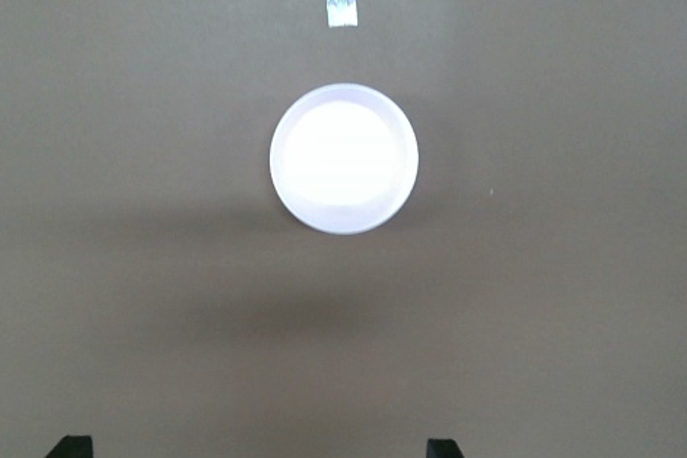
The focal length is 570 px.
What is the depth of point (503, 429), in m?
0.563
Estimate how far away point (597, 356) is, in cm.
54.7
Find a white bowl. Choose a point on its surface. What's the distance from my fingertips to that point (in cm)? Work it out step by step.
Where the fingertips would meet: at (262, 450), depth ≈ 16.4 cm
White bowl: at (346, 161), depth ≈ 48.7 cm
Ahead = object depth - fingertip depth = 48.7 - 16.4 = 32.3 cm
Right of the fingertips ≈ 5.2 cm
Down from the fingertips ≈ -12.7 cm
Distance = √(ahead² + right² + down²) = √(32.3² + 5.2² + (-12.7)²) = 35.1 cm
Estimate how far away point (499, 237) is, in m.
0.517
